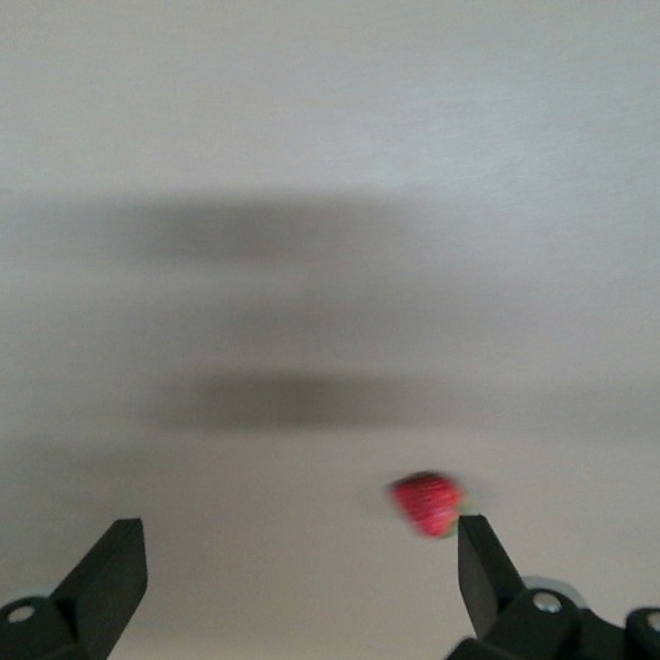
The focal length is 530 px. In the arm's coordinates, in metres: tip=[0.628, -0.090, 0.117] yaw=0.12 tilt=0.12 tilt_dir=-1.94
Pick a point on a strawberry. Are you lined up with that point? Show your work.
Strawberry: at (431, 498)
Where the gripper would land: (328, 391)
Offset right in the picture ≈ 0.054 m
Offset up in the picture ≈ -0.055 m
Picture right, in the arm's axes = (cos(yaw), sin(yaw)) = (cos(0.12), sin(0.12)) = (0.993, 0.120)
Picture up, in the arm's axes = (-sin(yaw), cos(yaw)) = (-0.120, 0.993)
Move = offset right × picture right + offset up × picture up = 0.054 × (0.993, 0.120) + (-0.055) × (-0.120, 0.993) = (0.060, -0.048) m
Goal = tip + move = (0.628, -0.090) + (0.060, -0.048) = (0.688, -0.138) m
Distance to move = √(0.060² + (-0.048)²) = 0.077 m
Lined up (within 0.02 m)? 0.077 ≥ 0.02, so no
